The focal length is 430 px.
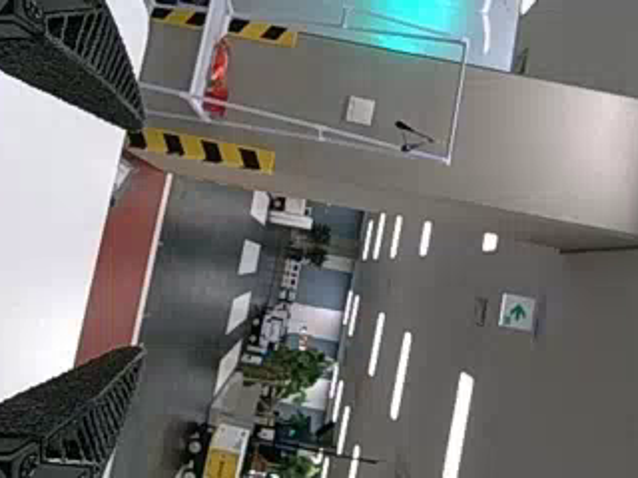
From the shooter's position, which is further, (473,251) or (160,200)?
(473,251)

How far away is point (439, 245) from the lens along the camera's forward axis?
19.039ft

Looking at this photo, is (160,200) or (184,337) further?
(184,337)

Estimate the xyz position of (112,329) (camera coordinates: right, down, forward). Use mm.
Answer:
(-1273, 560, 2642)

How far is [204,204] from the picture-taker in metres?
4.128

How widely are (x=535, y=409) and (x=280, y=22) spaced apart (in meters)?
2.834

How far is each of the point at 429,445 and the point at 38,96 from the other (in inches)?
203.28

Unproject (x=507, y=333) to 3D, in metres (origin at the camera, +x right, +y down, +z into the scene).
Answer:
(1.500, 0.755, 3.442)

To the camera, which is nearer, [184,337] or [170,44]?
[170,44]

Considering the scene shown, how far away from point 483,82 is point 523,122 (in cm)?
27.3

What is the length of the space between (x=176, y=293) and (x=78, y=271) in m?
3.431

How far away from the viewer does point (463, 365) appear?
4214 millimetres

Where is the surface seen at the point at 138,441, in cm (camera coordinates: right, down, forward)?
(-145.8, 163.7, 345.8)

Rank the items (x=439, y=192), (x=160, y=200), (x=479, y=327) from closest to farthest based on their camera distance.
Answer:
(x=439, y=192), (x=160, y=200), (x=479, y=327)

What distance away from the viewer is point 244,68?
2.096m

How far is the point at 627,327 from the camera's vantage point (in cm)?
217.0

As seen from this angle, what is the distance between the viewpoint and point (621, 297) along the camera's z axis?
2.248 m

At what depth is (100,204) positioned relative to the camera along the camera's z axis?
0.526 m

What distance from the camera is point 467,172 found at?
2061mm

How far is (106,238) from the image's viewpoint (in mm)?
2335

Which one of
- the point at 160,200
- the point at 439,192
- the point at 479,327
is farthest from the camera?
the point at 479,327

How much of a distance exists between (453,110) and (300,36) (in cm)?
83.1

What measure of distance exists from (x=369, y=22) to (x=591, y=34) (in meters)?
1.964
